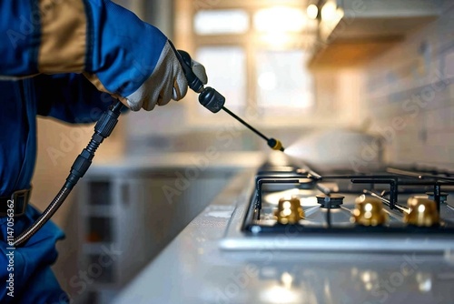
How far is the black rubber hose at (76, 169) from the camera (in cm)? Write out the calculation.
Endpoints: (120, 100), (18, 246)
Real size ≈ 27.5 cm
Size in pixels = √((120 - 18)² + (246 - 100)²) = 178 px
Focal length ≈ 420 px
Depth = focal length × real size / size in pixels = 420 × 27.5 / 178 = 64.9 cm
